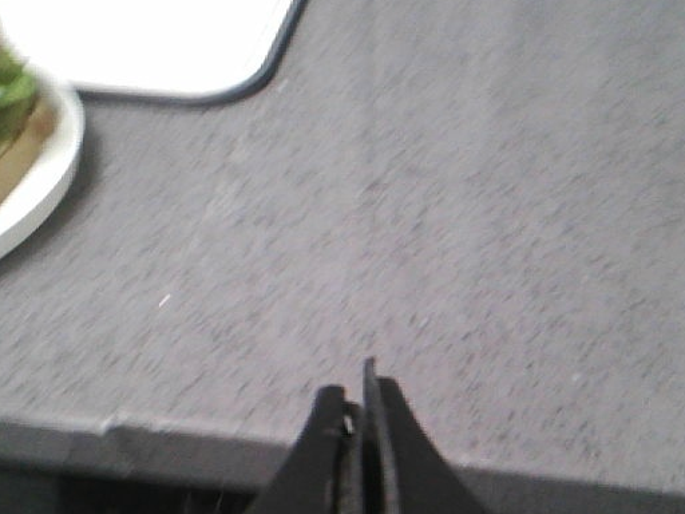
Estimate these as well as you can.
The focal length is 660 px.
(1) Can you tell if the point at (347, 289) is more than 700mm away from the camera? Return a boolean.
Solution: False
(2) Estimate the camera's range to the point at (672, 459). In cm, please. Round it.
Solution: About 24cm from the camera.
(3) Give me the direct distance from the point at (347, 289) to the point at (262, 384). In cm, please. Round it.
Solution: I get 6cm.
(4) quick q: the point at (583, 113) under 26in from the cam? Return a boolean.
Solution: True
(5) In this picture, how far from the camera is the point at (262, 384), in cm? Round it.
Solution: Approximately 27cm.
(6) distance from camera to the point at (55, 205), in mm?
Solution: Maybe 328mm.
